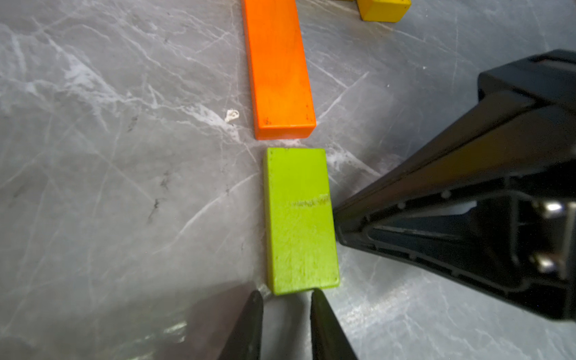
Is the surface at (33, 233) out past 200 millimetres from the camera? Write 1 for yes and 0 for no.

0

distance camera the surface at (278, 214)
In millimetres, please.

100 millimetres

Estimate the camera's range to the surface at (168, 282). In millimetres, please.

95 millimetres

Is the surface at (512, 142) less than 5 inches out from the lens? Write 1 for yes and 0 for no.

1

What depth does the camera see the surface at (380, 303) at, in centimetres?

11.2 centimetres

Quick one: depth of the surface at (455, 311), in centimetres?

12.1 centimetres

